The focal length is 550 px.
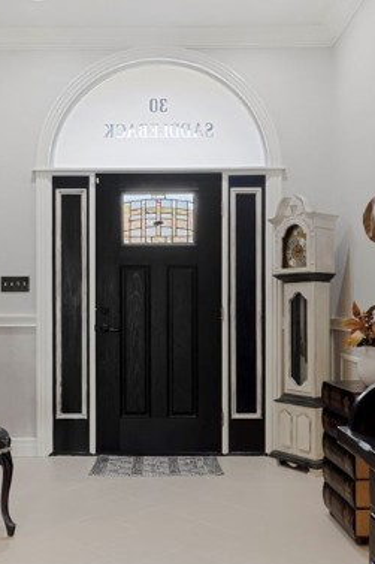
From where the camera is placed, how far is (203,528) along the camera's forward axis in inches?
118

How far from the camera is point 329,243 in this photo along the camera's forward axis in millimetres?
4100

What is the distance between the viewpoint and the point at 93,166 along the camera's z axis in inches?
179

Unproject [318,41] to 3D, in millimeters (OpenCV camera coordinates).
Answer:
(1030, -1899, 4586)

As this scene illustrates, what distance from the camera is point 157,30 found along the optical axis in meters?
4.53

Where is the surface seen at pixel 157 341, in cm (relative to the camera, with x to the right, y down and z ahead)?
(-25, 49, 447)

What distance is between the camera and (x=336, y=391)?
3.14 metres

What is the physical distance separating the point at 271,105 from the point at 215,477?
294 cm

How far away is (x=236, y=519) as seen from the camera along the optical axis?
3.12 meters

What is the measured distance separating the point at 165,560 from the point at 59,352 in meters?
2.19

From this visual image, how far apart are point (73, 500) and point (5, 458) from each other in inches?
29.6

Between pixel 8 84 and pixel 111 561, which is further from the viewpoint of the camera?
pixel 8 84

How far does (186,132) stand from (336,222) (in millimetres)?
1439

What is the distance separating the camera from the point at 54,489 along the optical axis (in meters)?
3.56

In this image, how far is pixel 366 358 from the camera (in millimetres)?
2975

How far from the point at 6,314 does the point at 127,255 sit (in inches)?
43.3

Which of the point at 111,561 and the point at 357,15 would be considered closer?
the point at 111,561

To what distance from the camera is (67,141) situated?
15.1ft

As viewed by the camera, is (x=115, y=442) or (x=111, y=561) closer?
(x=111, y=561)

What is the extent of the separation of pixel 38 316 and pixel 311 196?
95.1 inches

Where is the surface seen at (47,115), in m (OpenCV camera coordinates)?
(-1.15, -1.33, 4.48)
